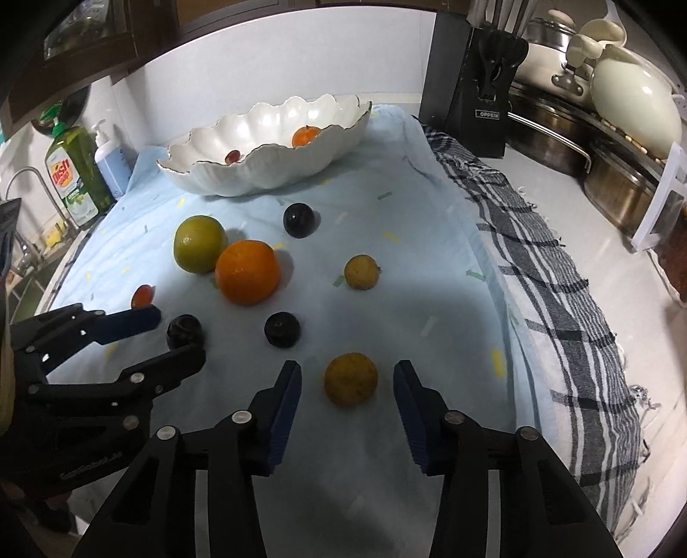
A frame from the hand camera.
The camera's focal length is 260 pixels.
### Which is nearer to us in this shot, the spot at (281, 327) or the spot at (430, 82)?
The spot at (281, 327).

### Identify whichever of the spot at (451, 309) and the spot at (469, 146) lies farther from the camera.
The spot at (469, 146).

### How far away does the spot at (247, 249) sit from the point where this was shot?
0.16 metres.

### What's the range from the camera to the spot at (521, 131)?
0.31 metres.

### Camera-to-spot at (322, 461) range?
0.11 metres.

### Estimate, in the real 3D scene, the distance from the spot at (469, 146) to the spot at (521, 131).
0.14 metres.

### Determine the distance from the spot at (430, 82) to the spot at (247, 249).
0.40 metres.

